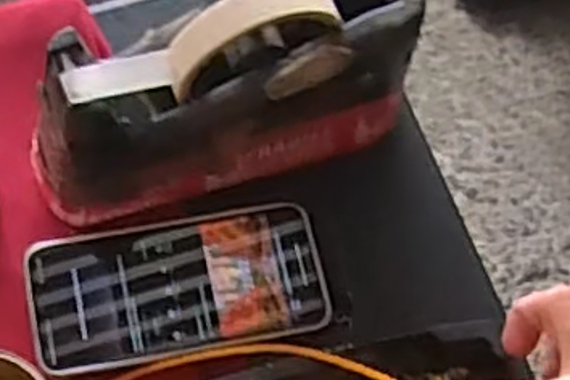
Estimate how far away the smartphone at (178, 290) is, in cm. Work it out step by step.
Edge pixels: (28, 312), (321, 262)
True span across the view ≈ 16.3 cm
Span in pixels = √((321 - 28)² + (312 - 262)²) = 297 px
Focal length ≈ 920 px
Distance from the camera = focal length × true span / span in pixels = 920 × 16.3 / 297 = 50.5 cm
